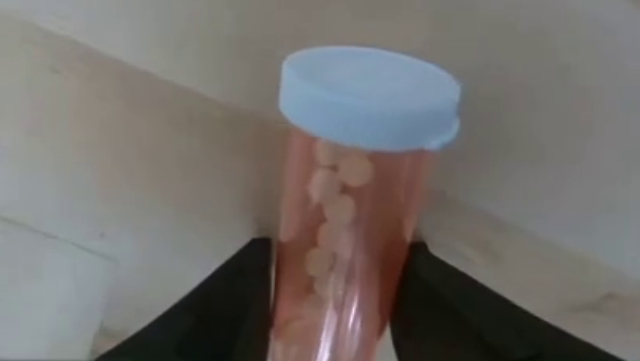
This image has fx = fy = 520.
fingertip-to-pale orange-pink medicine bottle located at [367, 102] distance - 5 centimetres
